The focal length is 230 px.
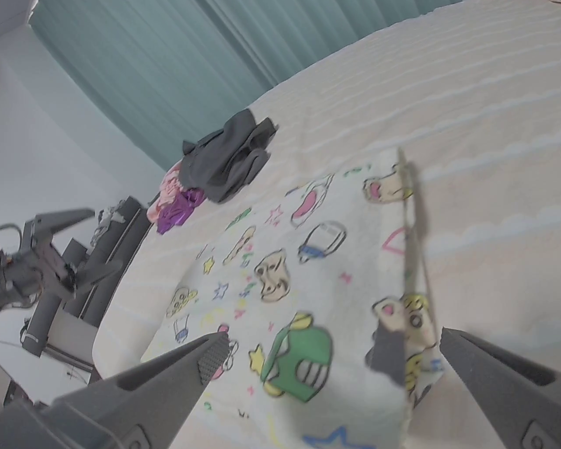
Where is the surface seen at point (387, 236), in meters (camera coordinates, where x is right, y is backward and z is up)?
(0.065, -0.128, -0.008)

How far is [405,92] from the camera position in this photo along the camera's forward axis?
0.959ft

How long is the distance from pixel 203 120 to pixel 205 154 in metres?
1.558

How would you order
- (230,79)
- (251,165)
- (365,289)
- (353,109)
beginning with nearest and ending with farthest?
1. (365,289)
2. (353,109)
3. (251,165)
4. (230,79)

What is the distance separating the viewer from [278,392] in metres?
0.110

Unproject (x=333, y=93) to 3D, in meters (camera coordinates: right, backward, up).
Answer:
(0.118, -0.493, 0.320)

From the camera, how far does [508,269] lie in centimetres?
9.1

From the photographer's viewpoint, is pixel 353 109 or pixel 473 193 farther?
pixel 353 109

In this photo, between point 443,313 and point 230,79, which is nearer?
point 443,313

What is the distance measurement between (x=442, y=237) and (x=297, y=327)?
0.120m

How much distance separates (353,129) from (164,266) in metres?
0.471

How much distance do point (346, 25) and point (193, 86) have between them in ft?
3.852

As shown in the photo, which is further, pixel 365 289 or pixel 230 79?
pixel 230 79

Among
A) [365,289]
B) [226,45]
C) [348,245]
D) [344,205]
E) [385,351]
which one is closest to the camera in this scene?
[385,351]

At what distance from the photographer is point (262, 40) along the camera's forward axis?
1.213m

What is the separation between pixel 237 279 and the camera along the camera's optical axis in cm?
21.4

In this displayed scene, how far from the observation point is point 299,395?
0.331ft

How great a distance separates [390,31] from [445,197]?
3.285 feet

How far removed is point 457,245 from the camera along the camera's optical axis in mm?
125

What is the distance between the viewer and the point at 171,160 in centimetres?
224.8

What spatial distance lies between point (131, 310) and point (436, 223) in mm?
623

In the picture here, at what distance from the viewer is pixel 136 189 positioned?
210.9 centimetres

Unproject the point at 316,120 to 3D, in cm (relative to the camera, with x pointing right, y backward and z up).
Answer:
(6.8, -43.4, 21.4)
